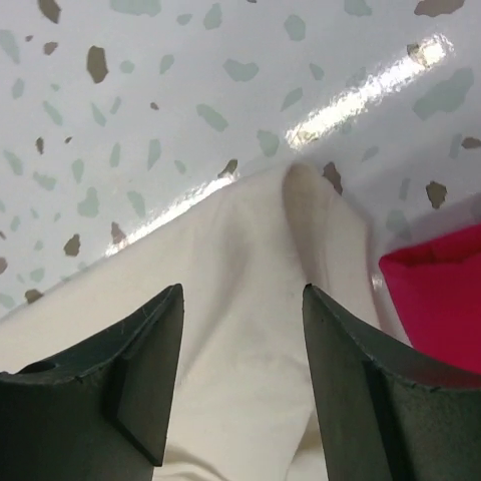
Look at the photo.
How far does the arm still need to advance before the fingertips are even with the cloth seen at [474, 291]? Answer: 1.3 centimetres more.
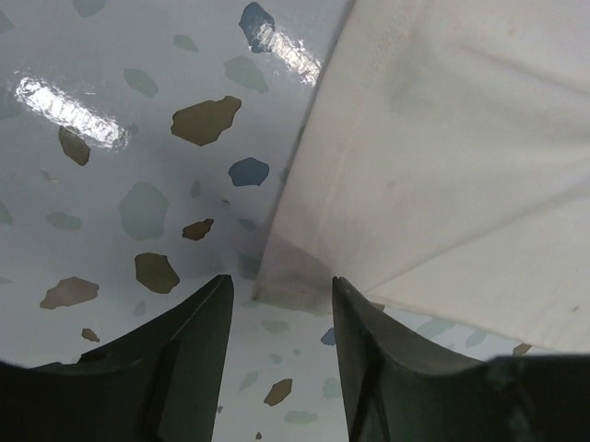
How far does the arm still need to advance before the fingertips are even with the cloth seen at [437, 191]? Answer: 4.3 centimetres more.
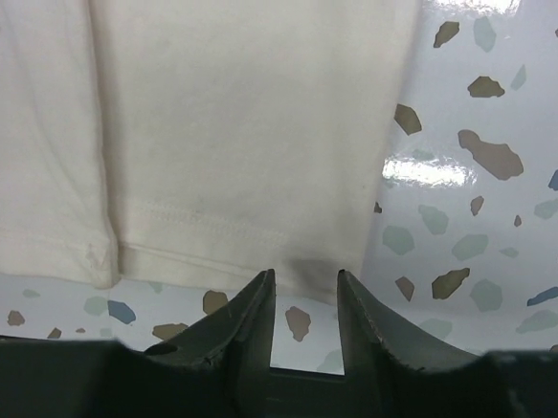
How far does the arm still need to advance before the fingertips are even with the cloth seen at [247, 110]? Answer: 4.8 centimetres more.
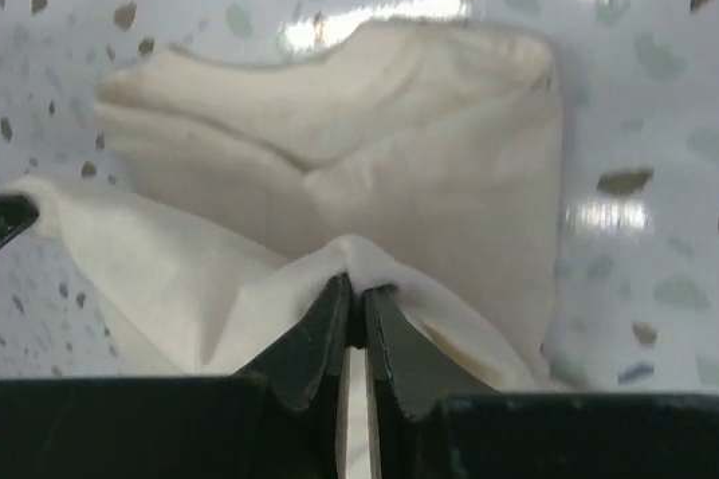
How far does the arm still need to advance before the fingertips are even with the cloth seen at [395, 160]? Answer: 8.7 centimetres more.
